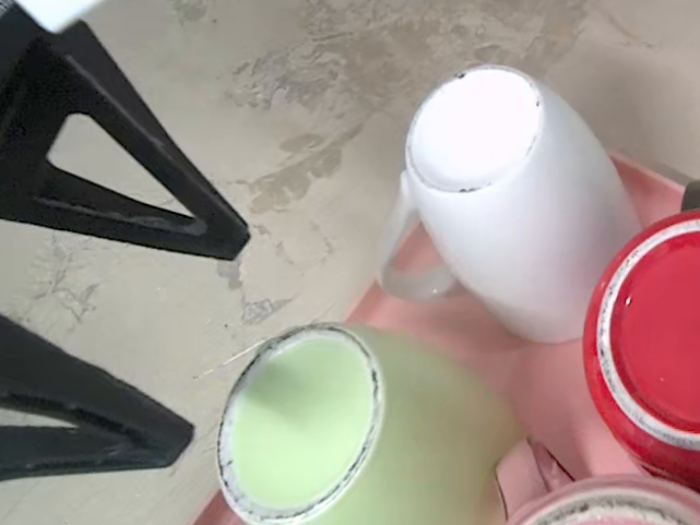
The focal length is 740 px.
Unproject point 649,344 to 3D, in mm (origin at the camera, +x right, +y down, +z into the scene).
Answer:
(90, 25, 214)

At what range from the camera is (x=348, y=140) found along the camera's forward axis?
443mm

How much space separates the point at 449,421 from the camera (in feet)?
0.837

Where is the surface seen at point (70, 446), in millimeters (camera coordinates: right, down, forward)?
(-61, 40, 213)

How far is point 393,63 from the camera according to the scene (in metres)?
0.452

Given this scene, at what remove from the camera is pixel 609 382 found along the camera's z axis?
21.5cm

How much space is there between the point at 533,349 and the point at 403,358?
0.320ft

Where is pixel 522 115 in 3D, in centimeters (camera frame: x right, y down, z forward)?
(5.9, -4.8, 25.1)

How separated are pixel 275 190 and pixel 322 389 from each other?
0.220 metres

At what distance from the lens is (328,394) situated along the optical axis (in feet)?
0.816

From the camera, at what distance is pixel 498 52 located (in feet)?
1.354

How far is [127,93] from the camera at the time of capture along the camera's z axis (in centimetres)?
24.8

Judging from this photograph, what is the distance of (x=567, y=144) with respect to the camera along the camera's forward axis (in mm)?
253

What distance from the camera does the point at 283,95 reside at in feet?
1.596
